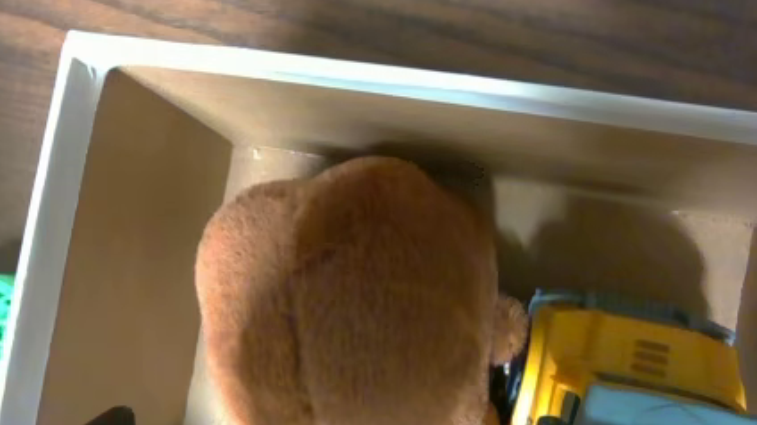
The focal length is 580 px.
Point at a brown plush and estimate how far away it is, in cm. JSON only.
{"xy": [361, 324], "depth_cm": 12.4}
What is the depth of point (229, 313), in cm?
13.2
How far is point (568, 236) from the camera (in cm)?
19.6
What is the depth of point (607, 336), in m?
0.144
